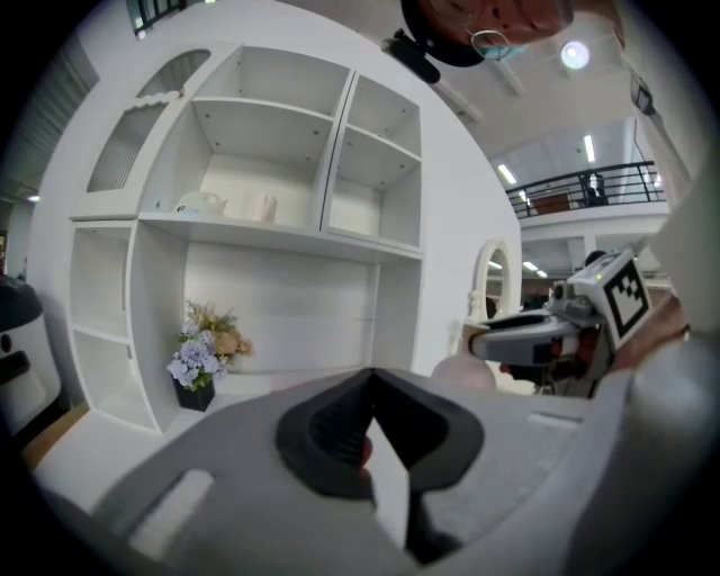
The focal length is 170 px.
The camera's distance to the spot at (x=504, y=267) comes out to 121.2 cm.
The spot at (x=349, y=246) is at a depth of 39.7 cm.
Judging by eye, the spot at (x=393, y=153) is 42.4 cm from the camera.
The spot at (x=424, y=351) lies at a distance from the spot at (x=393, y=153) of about 86.2 cm.
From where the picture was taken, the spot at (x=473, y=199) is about 100.6 cm away.
